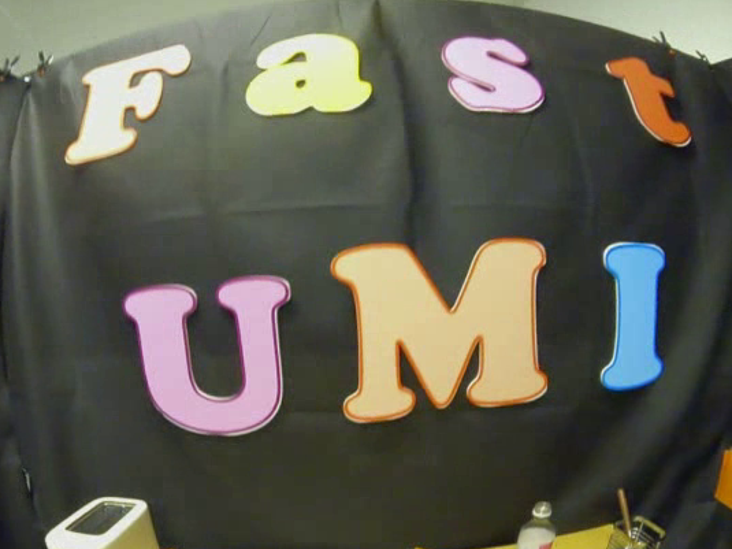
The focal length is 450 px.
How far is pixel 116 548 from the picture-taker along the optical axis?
18.84 inches

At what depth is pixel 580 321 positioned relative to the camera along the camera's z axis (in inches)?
27.17

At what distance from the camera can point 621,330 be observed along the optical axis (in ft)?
2.229

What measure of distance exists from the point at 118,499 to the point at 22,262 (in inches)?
23.53

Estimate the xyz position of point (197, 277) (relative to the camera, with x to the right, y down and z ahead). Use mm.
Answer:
(-283, -2, 707)

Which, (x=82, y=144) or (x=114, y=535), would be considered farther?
(x=82, y=144)

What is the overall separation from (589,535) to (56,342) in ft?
3.929

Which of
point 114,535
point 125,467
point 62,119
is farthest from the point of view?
point 62,119

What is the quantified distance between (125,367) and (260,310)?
0.938 feet

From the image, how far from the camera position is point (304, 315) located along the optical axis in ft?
2.276

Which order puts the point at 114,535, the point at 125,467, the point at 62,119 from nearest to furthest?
the point at 114,535, the point at 125,467, the point at 62,119

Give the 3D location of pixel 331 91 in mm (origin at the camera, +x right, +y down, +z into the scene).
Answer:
(-47, -387, 745)

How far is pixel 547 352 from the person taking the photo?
685 mm

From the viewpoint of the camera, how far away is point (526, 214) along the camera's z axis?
698 millimetres

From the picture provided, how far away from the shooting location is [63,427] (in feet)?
2.175

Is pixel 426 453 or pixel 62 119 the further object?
pixel 62 119

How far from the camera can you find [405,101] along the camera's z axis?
0.732 metres

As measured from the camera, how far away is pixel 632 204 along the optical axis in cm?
70.6

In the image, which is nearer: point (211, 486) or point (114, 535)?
point (114, 535)

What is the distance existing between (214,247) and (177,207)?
11.4 centimetres

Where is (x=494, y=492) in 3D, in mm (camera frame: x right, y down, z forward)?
(248, 420, 670)

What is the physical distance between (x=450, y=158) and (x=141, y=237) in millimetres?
556

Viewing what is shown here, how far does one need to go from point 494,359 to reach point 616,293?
27.4 centimetres
